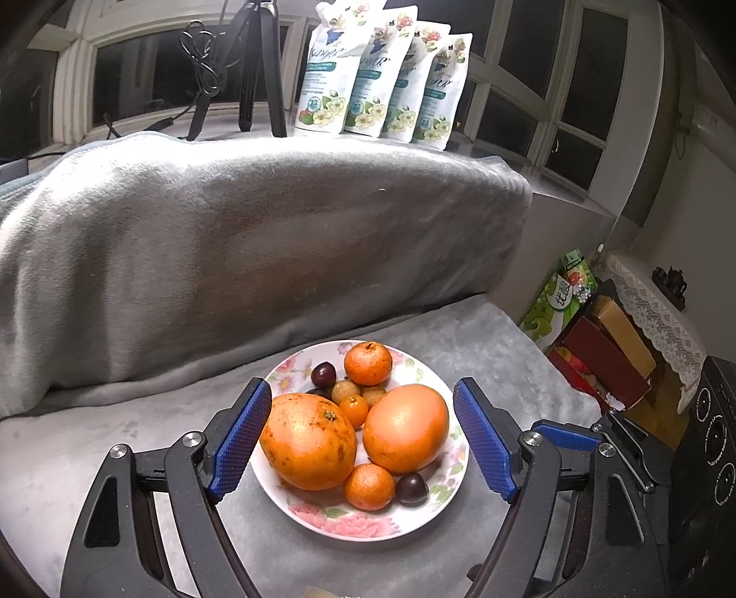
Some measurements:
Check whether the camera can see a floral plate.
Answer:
yes
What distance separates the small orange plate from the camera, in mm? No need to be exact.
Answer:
I can't answer that: there isn't a small orange plate in the photo.
